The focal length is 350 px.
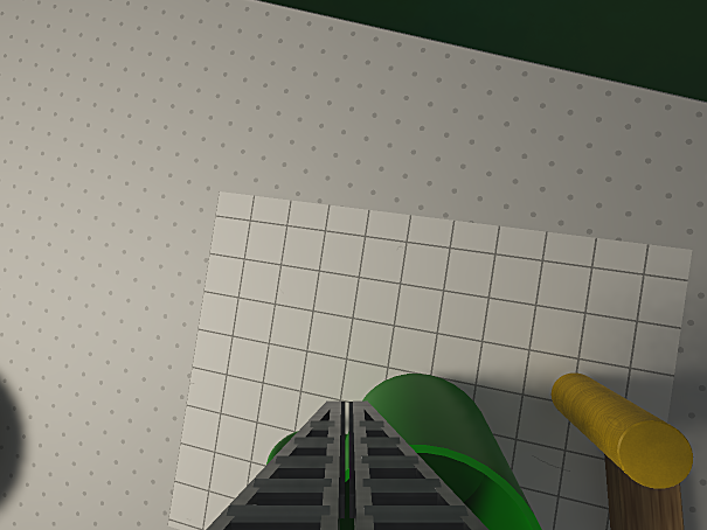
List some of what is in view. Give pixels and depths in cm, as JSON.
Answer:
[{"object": "block", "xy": [642, 508], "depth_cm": 20.1}, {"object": "cylinder", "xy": [624, 432], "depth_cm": 15.4}, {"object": "mug", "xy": [453, 434], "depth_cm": 15.3}]

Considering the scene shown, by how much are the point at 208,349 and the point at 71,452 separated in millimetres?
145

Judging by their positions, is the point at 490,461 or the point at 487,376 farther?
the point at 487,376

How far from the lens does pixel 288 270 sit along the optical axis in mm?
252

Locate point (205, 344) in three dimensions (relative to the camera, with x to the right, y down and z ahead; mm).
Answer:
(-111, 59, 261)

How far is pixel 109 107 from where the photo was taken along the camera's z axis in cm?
27.7

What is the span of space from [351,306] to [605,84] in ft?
0.704

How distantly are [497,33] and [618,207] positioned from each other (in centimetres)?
111.7

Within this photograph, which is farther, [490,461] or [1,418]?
[1,418]

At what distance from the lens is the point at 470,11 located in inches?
42.73

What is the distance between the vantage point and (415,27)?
43.70 inches

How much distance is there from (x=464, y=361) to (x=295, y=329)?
116 millimetres

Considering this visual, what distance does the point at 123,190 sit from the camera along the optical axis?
0.274 metres

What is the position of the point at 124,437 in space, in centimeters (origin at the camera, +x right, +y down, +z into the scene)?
(-17.7, 13.3, 27.0)

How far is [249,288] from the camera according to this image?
0.256 meters

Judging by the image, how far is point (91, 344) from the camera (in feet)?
0.904

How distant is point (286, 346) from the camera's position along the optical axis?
251mm

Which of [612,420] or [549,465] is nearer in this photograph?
[612,420]
